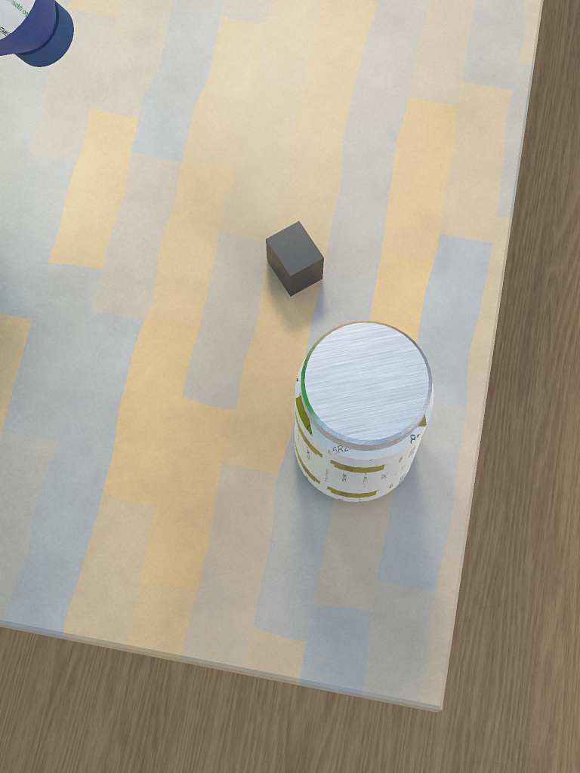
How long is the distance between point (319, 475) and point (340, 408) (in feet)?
0.281

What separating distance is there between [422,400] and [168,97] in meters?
0.325

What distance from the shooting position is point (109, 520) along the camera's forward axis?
68.7 cm

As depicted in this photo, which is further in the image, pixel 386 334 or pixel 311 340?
pixel 311 340

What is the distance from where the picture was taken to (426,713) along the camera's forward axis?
1259 millimetres

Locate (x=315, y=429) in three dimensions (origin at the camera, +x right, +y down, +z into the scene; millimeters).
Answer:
(13, 23, 594)

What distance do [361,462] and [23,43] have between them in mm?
265

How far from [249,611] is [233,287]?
0.208 meters

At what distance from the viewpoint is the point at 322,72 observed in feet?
2.584

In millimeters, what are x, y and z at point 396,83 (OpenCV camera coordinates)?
(74, -209, 785)

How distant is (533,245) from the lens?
4.725 ft

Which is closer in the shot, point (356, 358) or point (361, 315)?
point (356, 358)

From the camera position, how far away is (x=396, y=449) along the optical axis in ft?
1.942

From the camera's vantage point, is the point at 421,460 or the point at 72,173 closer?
the point at 421,460

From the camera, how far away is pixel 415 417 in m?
0.578

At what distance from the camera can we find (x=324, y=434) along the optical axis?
1.921 feet

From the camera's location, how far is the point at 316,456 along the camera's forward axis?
0.624m
